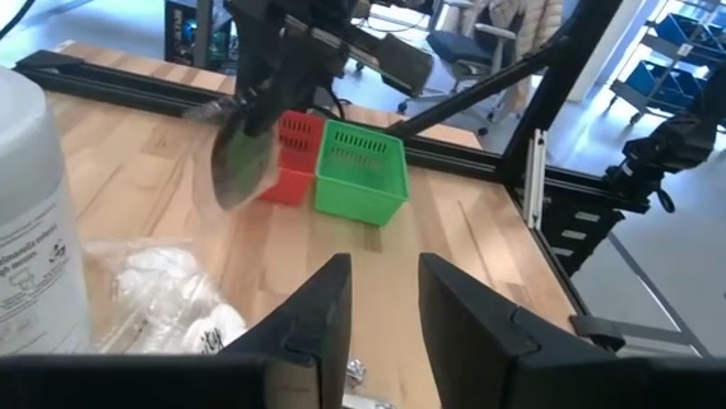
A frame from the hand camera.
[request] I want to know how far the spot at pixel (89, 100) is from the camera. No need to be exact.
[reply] Roughly 0.57 meters from the viewpoint.
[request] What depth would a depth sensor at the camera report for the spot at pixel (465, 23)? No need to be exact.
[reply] Estimated at 3.02 meters.
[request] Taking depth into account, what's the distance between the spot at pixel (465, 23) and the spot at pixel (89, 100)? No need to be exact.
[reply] Somewhere around 2.95 meters.
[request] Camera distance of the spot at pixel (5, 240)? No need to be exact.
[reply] 0.15 meters from the camera.
